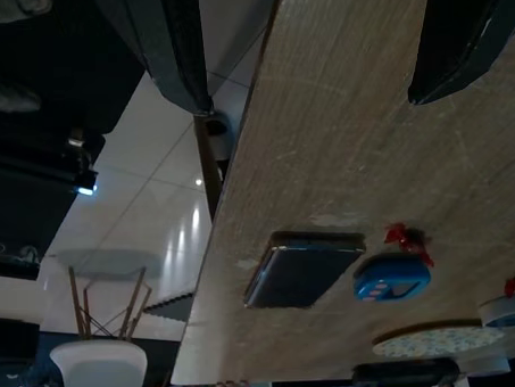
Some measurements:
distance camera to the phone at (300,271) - 395 millimetres
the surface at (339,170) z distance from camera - 264 millimetres
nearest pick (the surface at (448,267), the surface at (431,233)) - the surface at (431,233)
